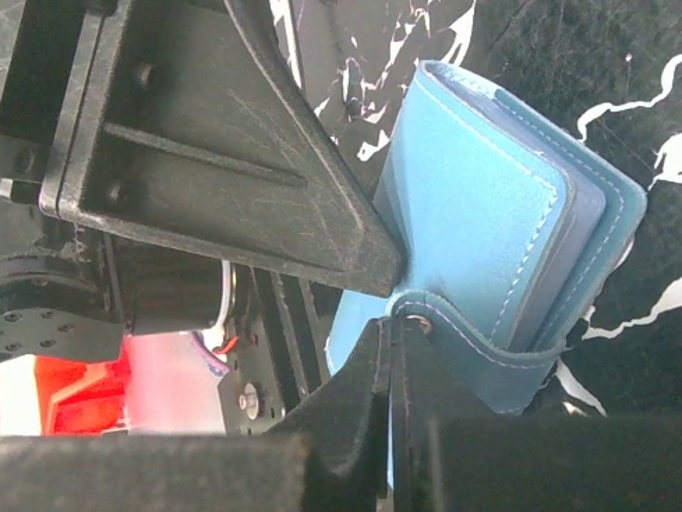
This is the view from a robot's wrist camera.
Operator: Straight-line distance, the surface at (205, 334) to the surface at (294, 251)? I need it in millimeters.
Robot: Around 284 millimeters, point to point.
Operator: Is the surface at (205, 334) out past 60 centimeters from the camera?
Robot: No.
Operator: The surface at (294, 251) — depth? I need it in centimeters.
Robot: It's 15.8 centimeters away.
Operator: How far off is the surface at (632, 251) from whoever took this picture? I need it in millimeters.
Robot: That's 131 millimeters.
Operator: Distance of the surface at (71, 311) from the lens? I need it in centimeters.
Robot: It's about 28.2 centimeters away.
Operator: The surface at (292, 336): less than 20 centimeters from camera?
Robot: No.
